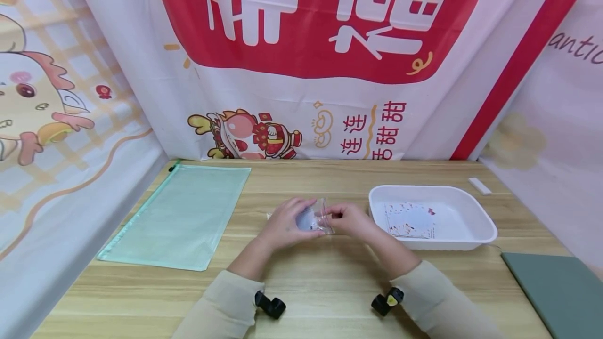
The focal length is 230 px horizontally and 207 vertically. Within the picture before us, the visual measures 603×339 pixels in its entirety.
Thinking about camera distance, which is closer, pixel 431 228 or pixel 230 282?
pixel 230 282

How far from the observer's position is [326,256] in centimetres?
48.3

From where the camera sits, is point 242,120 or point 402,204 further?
point 242,120

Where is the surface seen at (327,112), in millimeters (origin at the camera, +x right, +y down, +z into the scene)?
(62, -182, 656)

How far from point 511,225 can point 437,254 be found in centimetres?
21.1

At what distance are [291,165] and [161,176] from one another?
388mm

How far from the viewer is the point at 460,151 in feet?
2.404

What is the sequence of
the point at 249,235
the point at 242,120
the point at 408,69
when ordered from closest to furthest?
the point at 249,235
the point at 408,69
the point at 242,120

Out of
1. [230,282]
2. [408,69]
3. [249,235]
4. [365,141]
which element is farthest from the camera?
[365,141]

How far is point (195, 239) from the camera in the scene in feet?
1.647

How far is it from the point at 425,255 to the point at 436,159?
0.404 meters

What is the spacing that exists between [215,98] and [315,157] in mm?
356

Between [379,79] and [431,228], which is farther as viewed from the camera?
[379,79]

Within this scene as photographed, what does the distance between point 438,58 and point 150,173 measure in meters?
0.867

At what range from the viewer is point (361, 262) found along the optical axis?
1.543 ft

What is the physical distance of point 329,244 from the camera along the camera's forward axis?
19.83 inches

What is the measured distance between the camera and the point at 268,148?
0.739 meters

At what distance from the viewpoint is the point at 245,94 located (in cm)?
60.7

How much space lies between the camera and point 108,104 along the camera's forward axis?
21.40 inches

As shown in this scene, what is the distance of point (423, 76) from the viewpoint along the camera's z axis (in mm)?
583

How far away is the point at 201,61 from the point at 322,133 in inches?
14.87

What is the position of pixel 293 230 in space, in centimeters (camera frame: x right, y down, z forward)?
(-2.3, 12.6, 42.2)

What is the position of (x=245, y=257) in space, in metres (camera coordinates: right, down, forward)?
(-0.105, 0.172, 0.395)
